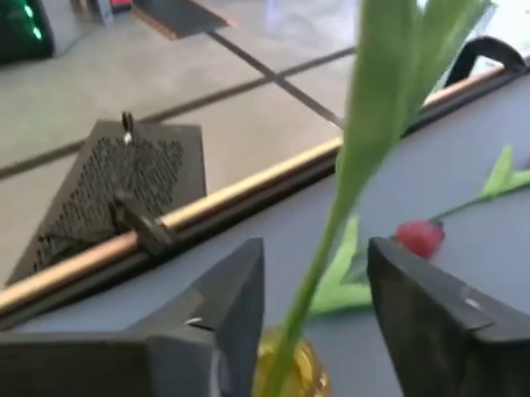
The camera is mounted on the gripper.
- teleop check: sideways distance from claw to the leaf at <500, 176> (millimeters)? A rough figure will do. Return JSON. Positive means right.
- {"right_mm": 229}
- Determine if the end effector, advanced 150 millimeters along its pointing direction, would still be short of the leaf at <500, 176>. Return JSON.
- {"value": true}
